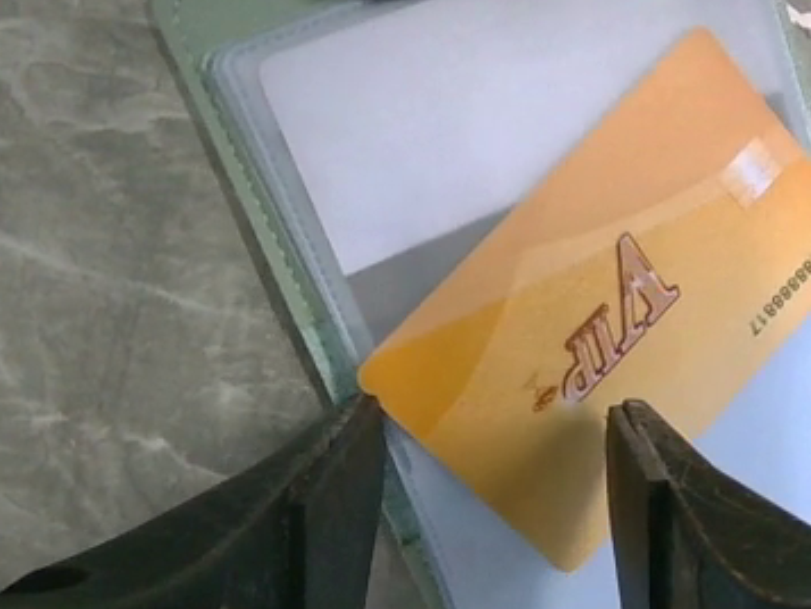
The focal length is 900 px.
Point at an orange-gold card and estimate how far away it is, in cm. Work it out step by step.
Position in the image: (659, 264)
Edge pixels: (459, 476), (791, 136)
Span in pixels = √((791 − 459)² + (476 − 136)²) = 475 px
Physical span ≈ 8.7 cm
Distance = focal length × physical span ÷ span in pixels = 900 × 8.7 ÷ 475 = 16.5 cm
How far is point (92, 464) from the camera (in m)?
0.14
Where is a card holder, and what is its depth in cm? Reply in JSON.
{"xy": [378, 128], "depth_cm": 14.4}
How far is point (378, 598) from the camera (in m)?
0.16
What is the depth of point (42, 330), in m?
0.14
